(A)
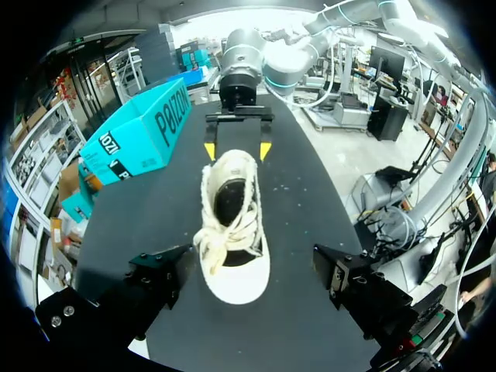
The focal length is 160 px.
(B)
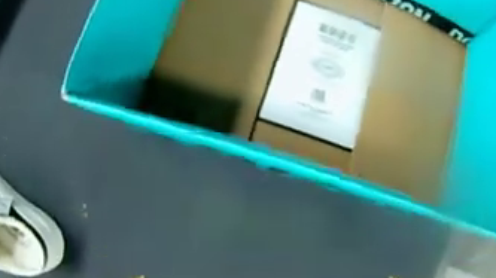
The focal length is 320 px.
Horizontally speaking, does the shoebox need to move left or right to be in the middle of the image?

left

